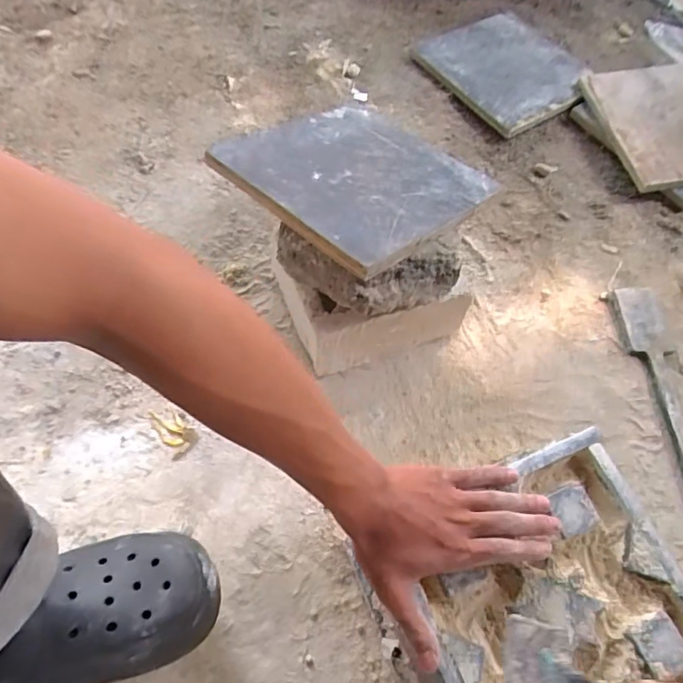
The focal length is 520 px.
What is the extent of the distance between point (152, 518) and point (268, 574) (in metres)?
0.13

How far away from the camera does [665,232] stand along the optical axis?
30.65 inches

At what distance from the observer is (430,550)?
1.310 ft

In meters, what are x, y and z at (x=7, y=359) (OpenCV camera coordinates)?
(-0.397, 0.022, 0.618)

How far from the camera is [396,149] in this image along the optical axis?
2.089 ft

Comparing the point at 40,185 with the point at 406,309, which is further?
the point at 406,309

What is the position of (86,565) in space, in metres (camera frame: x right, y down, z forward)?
(-0.222, 0.196, 0.453)

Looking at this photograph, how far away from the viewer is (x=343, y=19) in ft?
3.20

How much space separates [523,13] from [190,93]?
716mm

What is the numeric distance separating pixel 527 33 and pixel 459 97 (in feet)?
0.85

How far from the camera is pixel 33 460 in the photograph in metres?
0.57

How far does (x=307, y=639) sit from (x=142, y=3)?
1.06m

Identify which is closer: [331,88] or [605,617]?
[605,617]

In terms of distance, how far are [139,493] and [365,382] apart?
282 millimetres

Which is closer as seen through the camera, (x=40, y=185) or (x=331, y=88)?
(x=40, y=185)

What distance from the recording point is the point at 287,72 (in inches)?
34.98

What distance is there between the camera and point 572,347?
679 mm

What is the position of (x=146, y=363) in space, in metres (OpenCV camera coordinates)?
(-0.093, 0.010, 0.247)

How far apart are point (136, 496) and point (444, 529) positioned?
332 mm

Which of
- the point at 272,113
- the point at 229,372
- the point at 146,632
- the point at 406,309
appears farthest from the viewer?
the point at 272,113

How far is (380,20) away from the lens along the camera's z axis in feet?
3.26

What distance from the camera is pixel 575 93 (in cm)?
89.5

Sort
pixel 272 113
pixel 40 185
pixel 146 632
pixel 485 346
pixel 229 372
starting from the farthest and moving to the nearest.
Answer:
pixel 272 113
pixel 485 346
pixel 146 632
pixel 229 372
pixel 40 185
